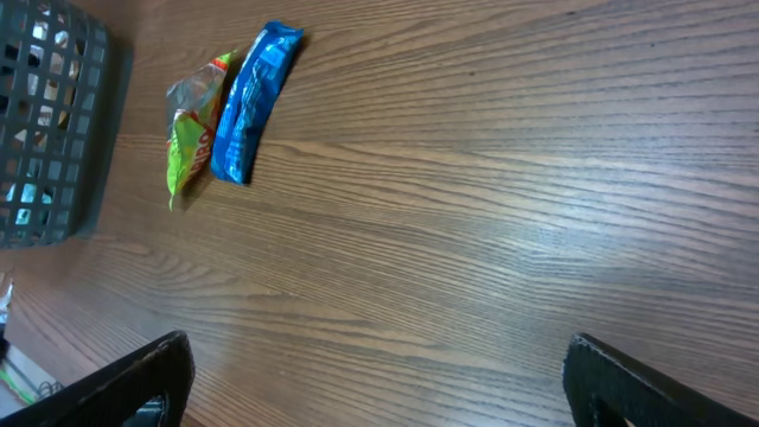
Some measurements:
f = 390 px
Question: What's the grasp width for the shiny blue packet near (256, 87)? A rough figure will do.
Answer: 2 in, roughly.

Question: Which of the shiny blue packet near (256, 87) and the grey basket near (64, 61) is at the front, depth-wise?
Answer: The shiny blue packet is closest.

Question: How much does the shiny blue packet near (256, 87) measure along its longest side? A rough figure will do.
Answer: That's around 7 in.

